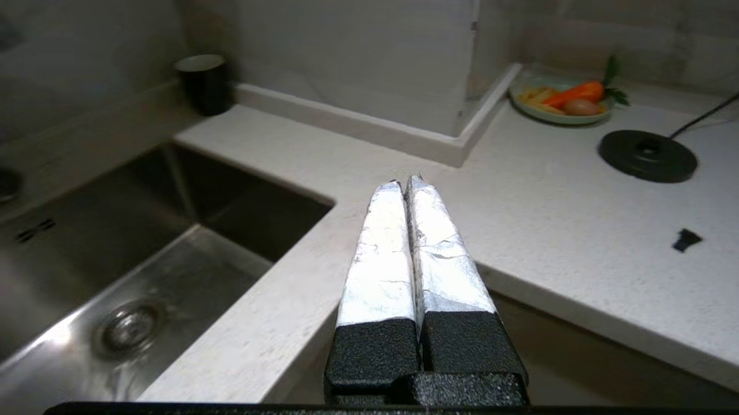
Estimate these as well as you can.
Prompt: Distance of point (527, 264) relative to point (669, 250), in meters? Answer in JSON.
Response: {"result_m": 0.188}

Prompt: From the camera, how far is point (527, 264), in meters? Answer in JSON.
Response: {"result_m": 0.459}

Prompt: Give me the depth of point (520, 295). Give it in meters. Answer in JSON.
Response: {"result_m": 0.456}

Prompt: Point (183, 202) or point (517, 221), farther from camera? Answer in JSON.
Response: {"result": "point (183, 202)"}

